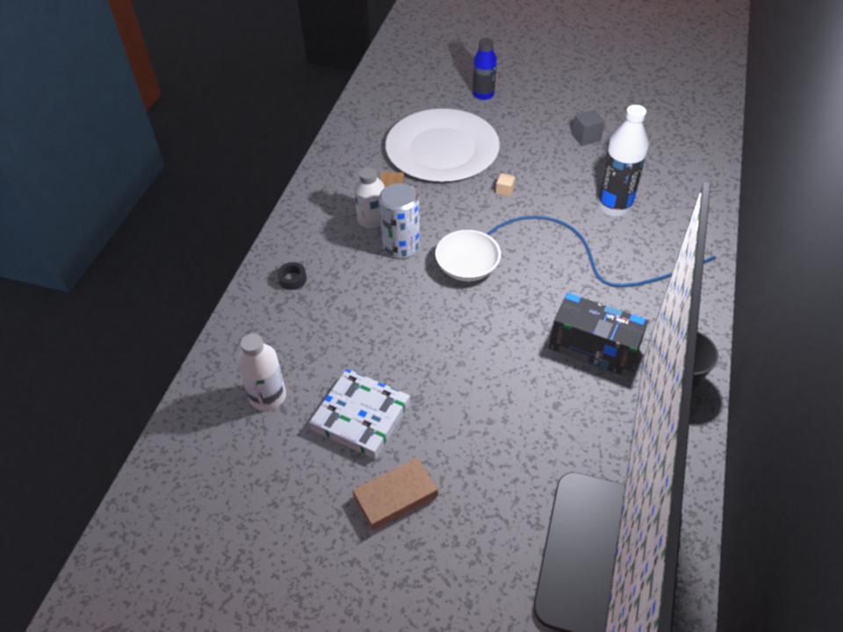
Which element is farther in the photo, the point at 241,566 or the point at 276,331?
the point at 276,331

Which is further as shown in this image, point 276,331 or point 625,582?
point 276,331

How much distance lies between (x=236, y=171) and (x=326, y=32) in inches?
29.65

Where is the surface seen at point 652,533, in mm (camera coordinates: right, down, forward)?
(203, 190, 691)

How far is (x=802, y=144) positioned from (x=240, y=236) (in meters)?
2.03

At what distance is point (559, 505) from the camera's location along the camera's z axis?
1076mm

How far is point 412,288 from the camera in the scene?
1342 millimetres

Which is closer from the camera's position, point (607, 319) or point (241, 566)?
point (241, 566)

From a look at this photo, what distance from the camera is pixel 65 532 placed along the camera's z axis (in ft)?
6.76

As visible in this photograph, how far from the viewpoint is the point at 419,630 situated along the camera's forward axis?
983 millimetres

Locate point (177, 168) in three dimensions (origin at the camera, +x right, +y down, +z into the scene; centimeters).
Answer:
(-91.9, -55.4, 297.4)

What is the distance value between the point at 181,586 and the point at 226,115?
2.49 metres

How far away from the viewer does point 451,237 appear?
1378 mm

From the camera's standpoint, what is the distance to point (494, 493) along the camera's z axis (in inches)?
43.27

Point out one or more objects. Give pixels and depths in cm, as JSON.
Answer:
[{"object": "bottle", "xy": [623, 164], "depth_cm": 135.3}]

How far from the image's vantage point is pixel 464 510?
108.4 cm

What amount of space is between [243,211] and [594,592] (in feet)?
7.01

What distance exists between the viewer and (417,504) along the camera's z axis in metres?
1.08
